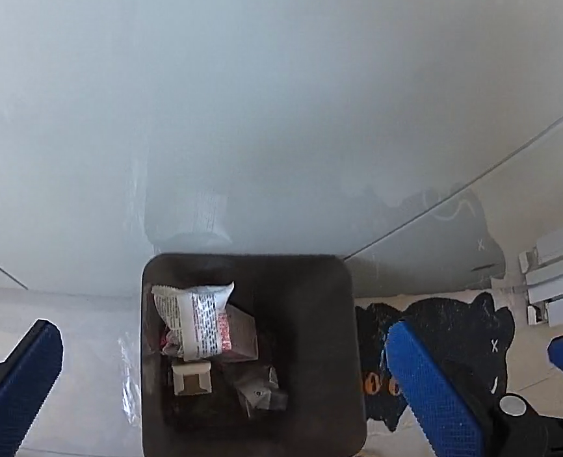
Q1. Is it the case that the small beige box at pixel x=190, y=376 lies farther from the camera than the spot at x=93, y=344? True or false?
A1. false

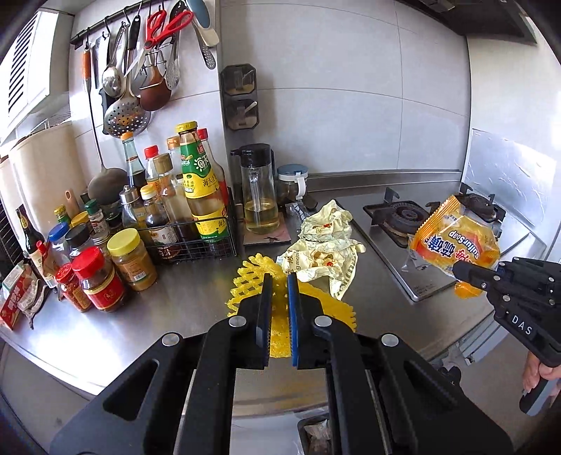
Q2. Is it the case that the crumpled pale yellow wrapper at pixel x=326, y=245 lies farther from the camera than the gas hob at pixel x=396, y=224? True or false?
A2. false

